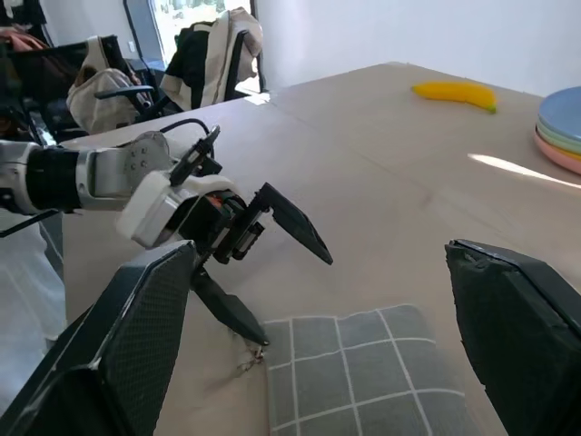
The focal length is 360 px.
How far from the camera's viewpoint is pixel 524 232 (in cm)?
35.4

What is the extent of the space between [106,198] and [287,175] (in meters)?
0.234

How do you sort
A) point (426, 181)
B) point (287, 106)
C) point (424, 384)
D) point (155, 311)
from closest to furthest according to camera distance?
point (155, 311), point (424, 384), point (426, 181), point (287, 106)

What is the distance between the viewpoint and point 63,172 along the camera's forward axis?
1.049ft

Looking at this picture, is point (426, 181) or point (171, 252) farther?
point (426, 181)

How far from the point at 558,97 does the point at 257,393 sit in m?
0.543

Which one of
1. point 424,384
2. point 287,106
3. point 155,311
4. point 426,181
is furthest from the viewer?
point 287,106

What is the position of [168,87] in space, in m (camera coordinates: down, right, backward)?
(-0.514, -0.462, -1.400)

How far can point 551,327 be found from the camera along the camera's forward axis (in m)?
0.060

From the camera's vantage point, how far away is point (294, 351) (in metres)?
0.264

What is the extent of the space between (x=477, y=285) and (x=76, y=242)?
40.8 cm

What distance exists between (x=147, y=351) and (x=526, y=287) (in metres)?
0.074

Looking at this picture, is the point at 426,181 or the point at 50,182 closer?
the point at 50,182

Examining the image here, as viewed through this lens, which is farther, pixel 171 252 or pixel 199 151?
pixel 199 151

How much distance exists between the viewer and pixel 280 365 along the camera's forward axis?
10.09 inches

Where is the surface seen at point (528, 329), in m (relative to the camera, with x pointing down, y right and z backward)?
(0.020, 0.045, -0.065)

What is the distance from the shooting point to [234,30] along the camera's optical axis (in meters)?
1.142

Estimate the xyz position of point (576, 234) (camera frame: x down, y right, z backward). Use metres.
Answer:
(0.016, 0.281, -0.343)

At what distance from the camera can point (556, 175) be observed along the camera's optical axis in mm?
428

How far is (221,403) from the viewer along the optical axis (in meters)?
0.238

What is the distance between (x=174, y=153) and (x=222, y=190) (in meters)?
0.069

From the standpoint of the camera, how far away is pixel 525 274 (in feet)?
0.233

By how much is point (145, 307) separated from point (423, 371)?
0.745ft
